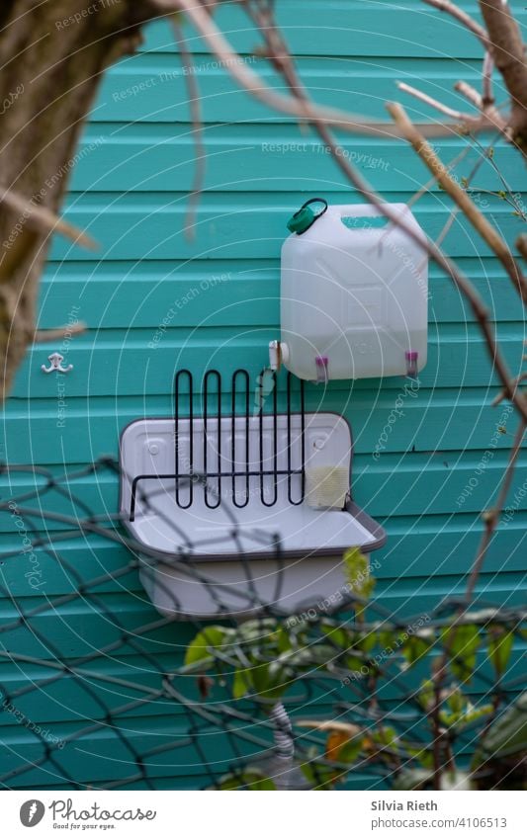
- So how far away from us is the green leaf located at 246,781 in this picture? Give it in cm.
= 195.5
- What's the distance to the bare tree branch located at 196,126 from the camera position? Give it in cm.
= 167.3
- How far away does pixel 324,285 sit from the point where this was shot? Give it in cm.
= 308.0
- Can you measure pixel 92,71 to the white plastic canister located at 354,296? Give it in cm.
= 154.4
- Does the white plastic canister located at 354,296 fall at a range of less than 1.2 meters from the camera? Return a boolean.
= False
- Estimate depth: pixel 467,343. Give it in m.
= 3.319
